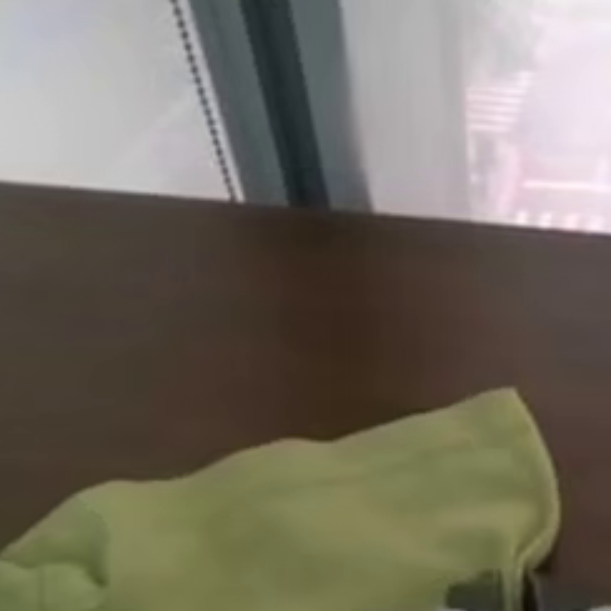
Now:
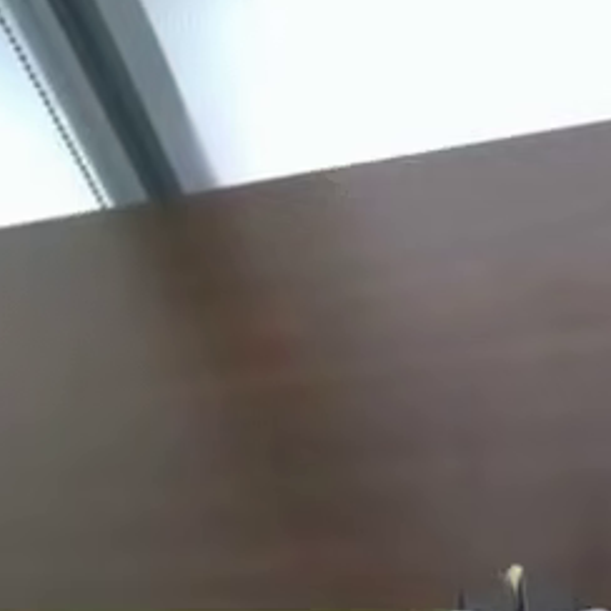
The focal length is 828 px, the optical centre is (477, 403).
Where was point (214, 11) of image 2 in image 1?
out of view
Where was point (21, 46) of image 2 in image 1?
out of view
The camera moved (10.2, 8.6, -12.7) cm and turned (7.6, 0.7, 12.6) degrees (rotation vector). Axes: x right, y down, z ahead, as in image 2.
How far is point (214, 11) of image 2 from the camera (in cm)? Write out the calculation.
Match in image 1: out of view, so can't triangulate
Depth by eye: about 61.5 cm
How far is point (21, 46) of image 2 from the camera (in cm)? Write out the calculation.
Match in image 1: out of view, so can't triangulate
Depth by eye: about 64.1 cm
